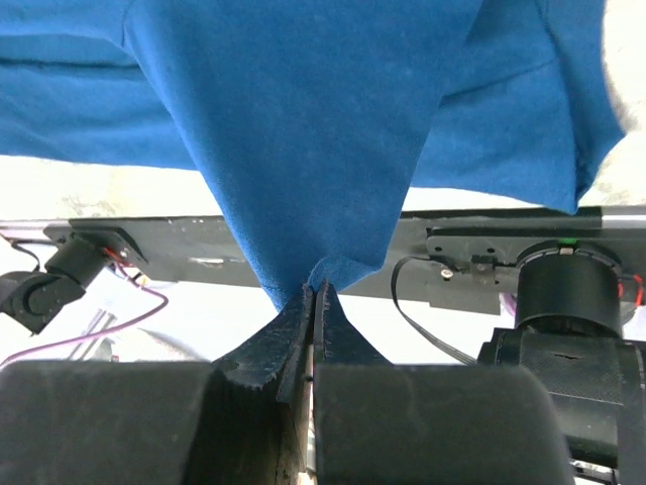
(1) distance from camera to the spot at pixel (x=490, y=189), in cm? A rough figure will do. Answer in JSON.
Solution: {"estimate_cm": 25}
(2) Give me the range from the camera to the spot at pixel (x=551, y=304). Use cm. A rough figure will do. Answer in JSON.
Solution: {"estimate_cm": 24}
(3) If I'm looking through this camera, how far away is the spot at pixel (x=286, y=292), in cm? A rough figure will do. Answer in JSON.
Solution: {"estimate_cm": 16}
